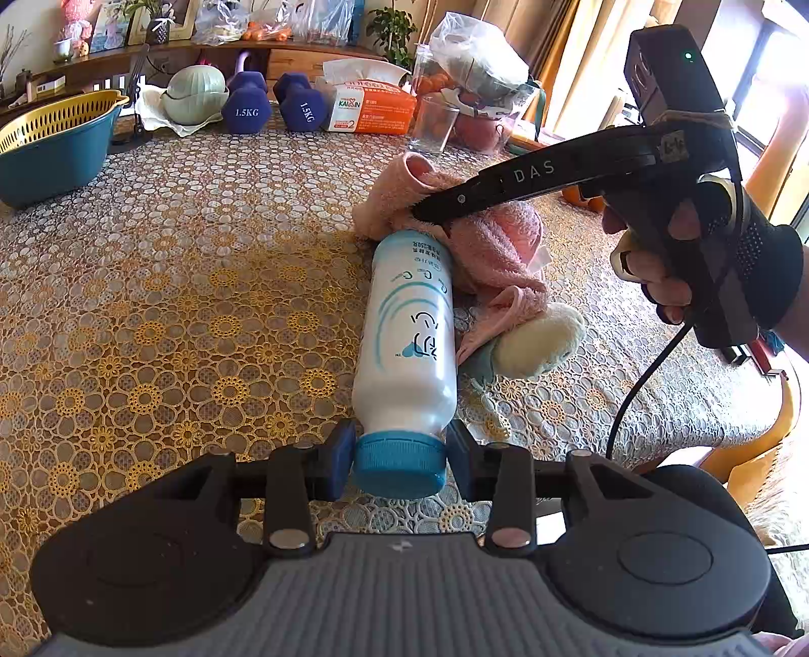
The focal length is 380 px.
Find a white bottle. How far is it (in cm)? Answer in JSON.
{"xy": [412, 324], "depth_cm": 16.2}
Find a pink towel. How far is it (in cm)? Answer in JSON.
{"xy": [486, 238], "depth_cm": 20.9}
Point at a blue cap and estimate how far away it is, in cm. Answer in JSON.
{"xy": [400, 462], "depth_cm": 11.9}
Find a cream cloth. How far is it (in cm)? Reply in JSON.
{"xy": [536, 338], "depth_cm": 19.0}
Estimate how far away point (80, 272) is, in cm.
20.1
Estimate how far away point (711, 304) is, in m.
0.17
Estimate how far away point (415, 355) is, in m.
0.15
